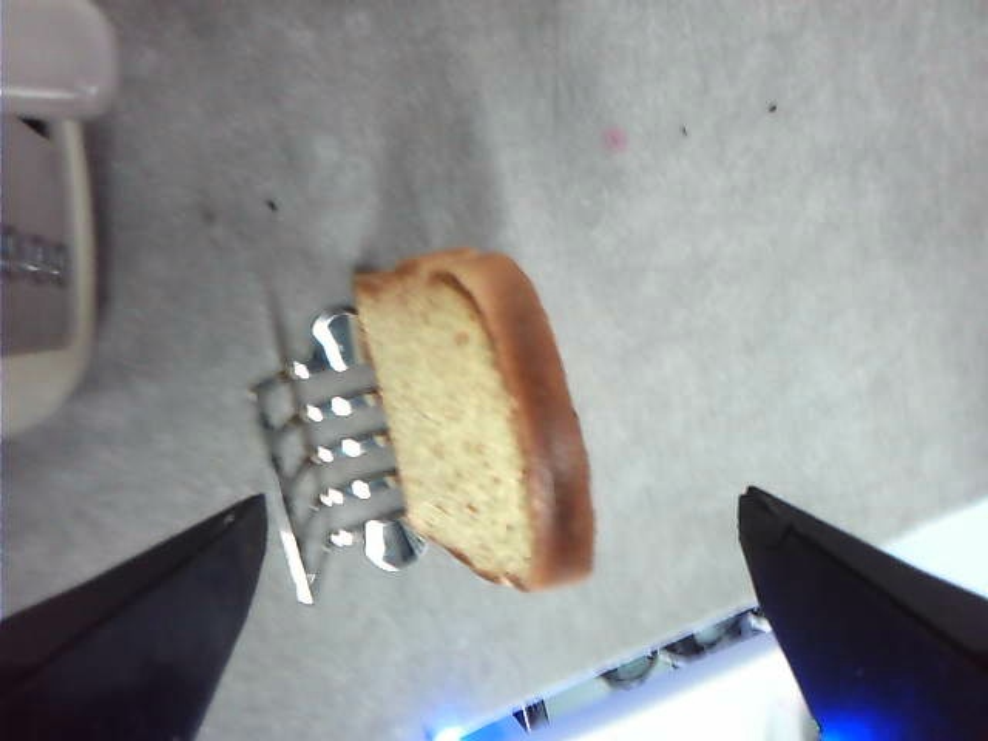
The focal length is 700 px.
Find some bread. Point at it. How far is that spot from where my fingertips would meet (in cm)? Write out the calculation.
Where the fingertips would meet: at (505, 513), depth ≈ 13.3 cm
Bread: at (457, 335), depth ≈ 20.5 cm
Forward = object depth - fingertip depth = 20.5 - 13.3 = 7.2 cm
Right of the fingertips ≈ -1.4 cm
Down from the fingertips ≈ -3.7 cm
Distance = √(forward² + right² + down²) = √(7.2² + (-1.4)² + (-3.7)²) = 8.2 cm
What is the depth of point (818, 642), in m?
0.107
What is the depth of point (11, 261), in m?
0.186
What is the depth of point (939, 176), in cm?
40.0
